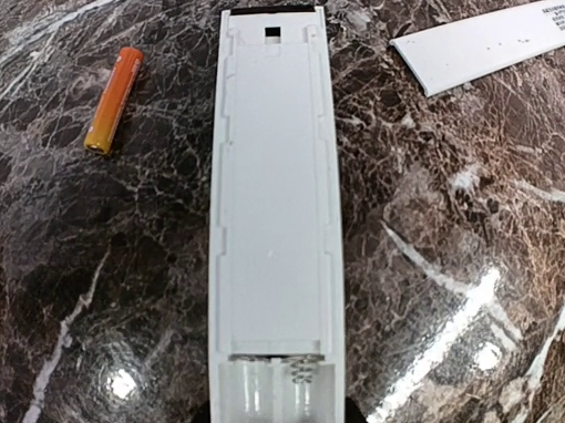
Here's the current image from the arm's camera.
the depth at the cover strip @ (x=497, y=42)? [meters] Number only. 0.144
Is the spot at pixel (x=553, y=415) further back in the scene than the springs @ (x=296, y=367)? Write 1 for yes and 0 for no. 1
Is the spot at pixel (x=551, y=256) more distant from the camera than 0.17 m? Write 1 for yes and 0 for no. 0
Estimate the distance that separates the springs @ (x=296, y=367) and the cover strip @ (x=497, y=42). [meters] Number only. 0.162
How distant is the spot at pixel (x=551, y=256) from the spot at pixel (x=144, y=410)? [meters] Number only. 0.164
Depth estimate for the spot at pixel (x=144, y=410), please. [meters] Number only. 0.112
Need depth of the spot at pixel (x=492, y=229) from the camera. [meters] Number only. 0.128
How far from the camera would you say the spot at pixel (x=294, y=175) is? [meters] Number only. 0.083
